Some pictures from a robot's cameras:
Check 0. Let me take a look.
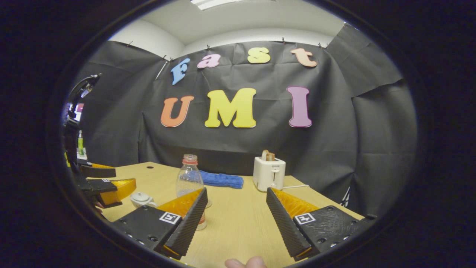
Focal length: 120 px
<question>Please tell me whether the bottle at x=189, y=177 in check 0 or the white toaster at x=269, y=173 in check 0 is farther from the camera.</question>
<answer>The white toaster</answer>
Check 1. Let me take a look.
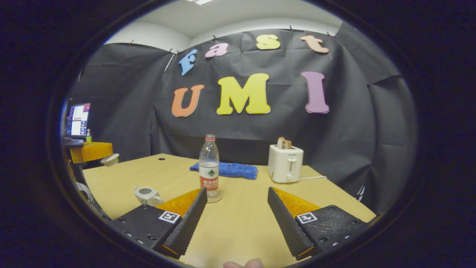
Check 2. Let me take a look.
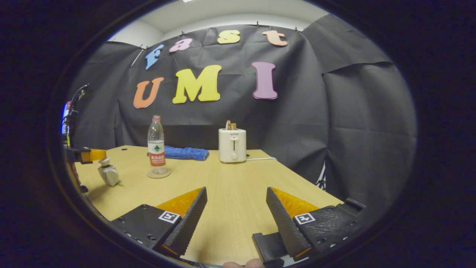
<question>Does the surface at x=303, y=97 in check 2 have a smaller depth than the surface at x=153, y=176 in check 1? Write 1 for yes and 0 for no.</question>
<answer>0</answer>
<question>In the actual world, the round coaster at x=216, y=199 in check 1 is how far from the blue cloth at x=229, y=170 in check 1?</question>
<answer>24.5 cm</answer>
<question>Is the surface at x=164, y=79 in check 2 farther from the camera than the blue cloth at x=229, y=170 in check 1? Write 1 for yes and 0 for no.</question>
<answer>1</answer>
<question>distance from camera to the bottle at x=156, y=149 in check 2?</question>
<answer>32.8 cm</answer>
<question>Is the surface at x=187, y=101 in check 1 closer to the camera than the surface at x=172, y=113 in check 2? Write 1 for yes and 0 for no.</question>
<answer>0</answer>
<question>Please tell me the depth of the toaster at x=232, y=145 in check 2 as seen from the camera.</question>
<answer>52.2 cm</answer>
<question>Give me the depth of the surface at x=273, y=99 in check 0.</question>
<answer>72.5 cm</answer>
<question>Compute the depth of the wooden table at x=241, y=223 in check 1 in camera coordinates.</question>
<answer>22.6 cm</answer>
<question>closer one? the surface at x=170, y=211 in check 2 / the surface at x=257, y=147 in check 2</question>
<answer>The surface at x=170, y=211 in check 2</answer>
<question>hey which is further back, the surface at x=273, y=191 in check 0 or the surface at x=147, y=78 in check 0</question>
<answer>The surface at x=147, y=78 in check 0</answer>
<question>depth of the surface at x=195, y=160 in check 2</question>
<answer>57.0 cm</answer>
